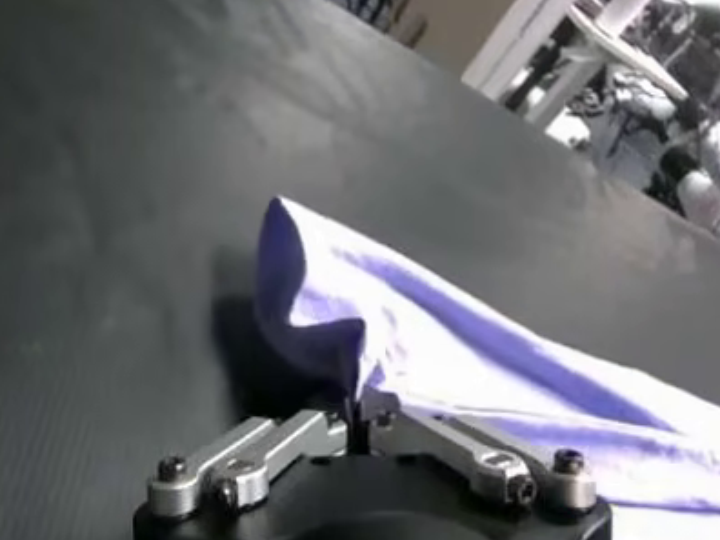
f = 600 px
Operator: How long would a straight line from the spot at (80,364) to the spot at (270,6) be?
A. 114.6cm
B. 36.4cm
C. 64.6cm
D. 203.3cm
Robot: B. 36.4cm
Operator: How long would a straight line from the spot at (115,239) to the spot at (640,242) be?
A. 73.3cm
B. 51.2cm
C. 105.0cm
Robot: B. 51.2cm
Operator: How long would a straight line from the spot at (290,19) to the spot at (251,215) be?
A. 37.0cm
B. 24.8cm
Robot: B. 24.8cm
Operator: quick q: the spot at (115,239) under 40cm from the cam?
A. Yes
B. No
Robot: A. Yes
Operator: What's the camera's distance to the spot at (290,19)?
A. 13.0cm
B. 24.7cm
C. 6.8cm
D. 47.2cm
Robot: D. 47.2cm
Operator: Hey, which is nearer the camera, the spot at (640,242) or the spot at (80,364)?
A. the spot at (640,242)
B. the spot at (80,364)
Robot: B. the spot at (80,364)
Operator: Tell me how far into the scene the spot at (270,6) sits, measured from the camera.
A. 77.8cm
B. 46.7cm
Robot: B. 46.7cm
